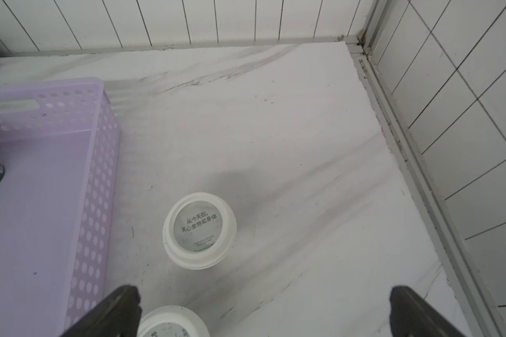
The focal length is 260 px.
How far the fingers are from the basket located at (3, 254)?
Around 37.4 cm

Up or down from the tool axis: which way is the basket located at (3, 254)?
Down

